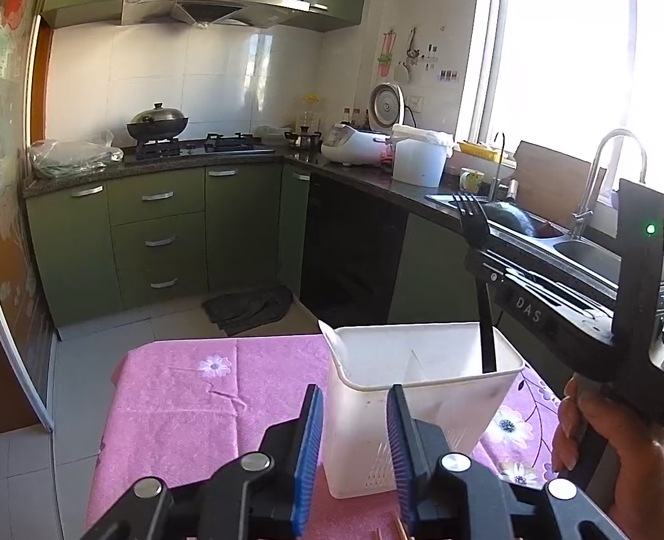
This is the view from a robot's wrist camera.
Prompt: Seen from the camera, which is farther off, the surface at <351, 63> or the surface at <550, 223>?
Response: surface at <351, 63>

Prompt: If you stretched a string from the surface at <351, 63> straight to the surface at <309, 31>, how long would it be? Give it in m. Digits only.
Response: 0.45

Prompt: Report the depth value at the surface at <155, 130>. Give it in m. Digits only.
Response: 1.44

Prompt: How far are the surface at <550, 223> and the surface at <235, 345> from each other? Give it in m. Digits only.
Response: 1.07

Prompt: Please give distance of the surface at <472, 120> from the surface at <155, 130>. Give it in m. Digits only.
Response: 1.51

